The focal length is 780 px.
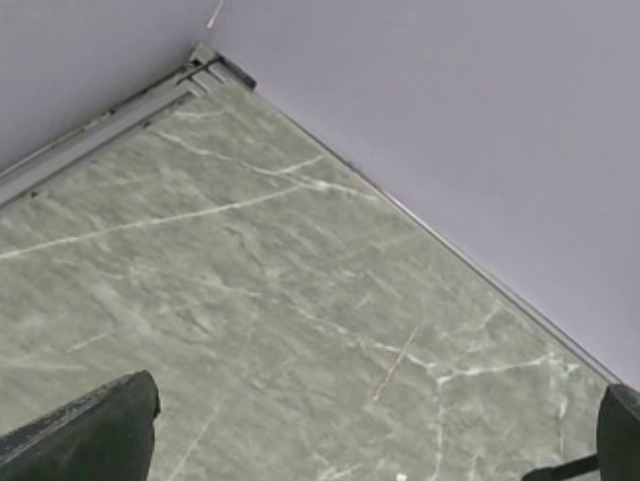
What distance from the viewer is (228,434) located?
1.672 ft

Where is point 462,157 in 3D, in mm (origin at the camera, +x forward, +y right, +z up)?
(750, 139, 80)

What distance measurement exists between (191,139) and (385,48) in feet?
0.648

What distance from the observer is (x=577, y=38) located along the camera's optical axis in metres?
0.655

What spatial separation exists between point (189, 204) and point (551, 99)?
0.330 meters

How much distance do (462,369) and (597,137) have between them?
0.242 meters

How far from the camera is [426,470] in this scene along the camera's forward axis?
0.573 meters

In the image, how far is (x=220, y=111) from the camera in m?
0.732

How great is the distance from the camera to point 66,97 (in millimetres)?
600

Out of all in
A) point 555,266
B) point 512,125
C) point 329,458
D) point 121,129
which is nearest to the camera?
point 329,458

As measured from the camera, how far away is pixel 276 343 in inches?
22.85

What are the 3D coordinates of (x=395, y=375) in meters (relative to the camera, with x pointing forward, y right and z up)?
(0.622, 0.062, -0.110)

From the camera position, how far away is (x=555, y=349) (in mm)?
764

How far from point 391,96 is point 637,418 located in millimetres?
653

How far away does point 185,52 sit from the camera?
2.508ft

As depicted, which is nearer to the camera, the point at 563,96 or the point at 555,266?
the point at 563,96

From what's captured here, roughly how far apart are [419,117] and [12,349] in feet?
1.409

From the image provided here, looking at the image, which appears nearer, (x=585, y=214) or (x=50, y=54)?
(x=50, y=54)

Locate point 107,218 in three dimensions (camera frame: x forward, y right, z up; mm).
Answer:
(581, -151, 14)

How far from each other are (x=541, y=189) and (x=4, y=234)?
46.5 centimetres

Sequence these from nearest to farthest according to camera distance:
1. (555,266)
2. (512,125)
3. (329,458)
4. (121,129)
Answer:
(329,458)
(121,129)
(512,125)
(555,266)

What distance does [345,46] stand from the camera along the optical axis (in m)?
0.745
